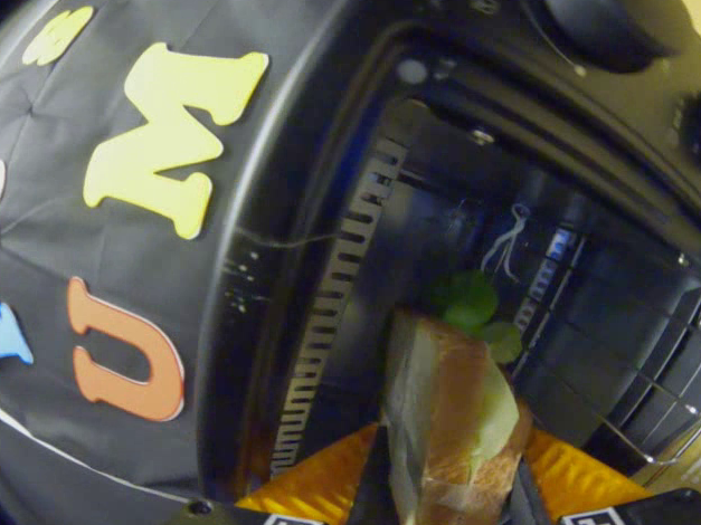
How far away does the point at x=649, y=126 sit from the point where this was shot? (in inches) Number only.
2.2
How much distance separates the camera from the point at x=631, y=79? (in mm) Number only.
51
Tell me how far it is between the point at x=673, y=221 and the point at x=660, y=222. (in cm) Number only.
0.6
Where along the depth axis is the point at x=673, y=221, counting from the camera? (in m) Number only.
0.079
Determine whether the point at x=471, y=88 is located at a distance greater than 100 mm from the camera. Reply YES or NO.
NO
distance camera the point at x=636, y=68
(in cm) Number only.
4.7
